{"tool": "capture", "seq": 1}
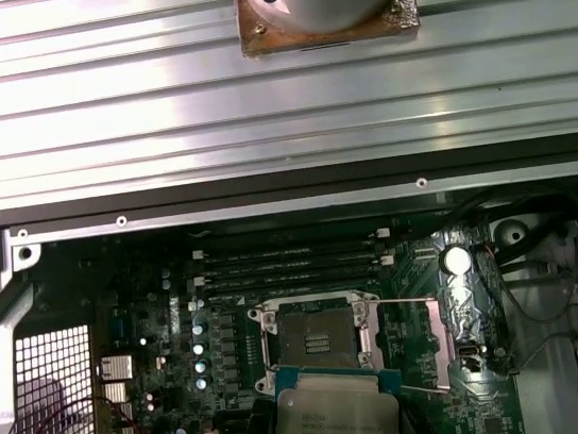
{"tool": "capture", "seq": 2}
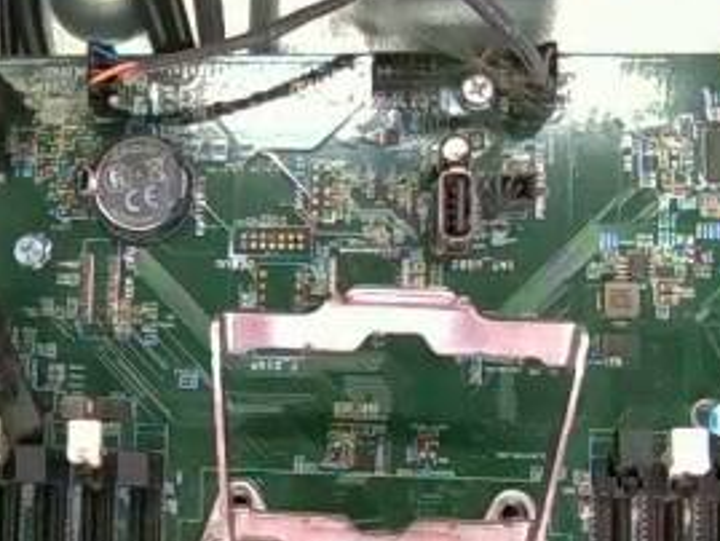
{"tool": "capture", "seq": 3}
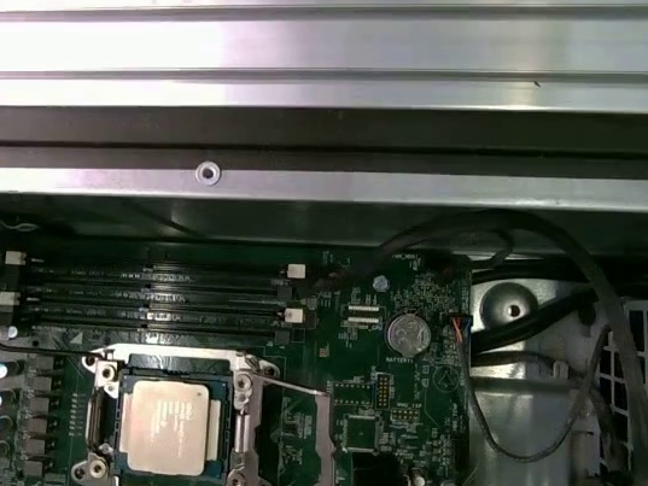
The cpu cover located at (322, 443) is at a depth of 227 mm.
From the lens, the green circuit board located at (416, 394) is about 227 mm away.
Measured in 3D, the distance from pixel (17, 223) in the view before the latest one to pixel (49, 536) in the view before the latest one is 65 mm.
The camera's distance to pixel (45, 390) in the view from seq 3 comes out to 230 mm.
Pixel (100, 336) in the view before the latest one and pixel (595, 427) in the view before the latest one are 104 mm apart.
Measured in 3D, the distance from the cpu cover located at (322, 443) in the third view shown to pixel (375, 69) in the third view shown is 188 mm.
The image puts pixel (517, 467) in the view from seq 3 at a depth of 222 mm.
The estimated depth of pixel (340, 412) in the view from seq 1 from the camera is 143 mm.
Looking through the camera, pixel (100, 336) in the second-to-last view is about 215 mm away.
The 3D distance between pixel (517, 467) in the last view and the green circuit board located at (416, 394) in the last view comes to 57 mm.
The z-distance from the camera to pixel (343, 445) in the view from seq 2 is 220 mm.
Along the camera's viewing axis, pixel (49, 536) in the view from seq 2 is 210 mm out.
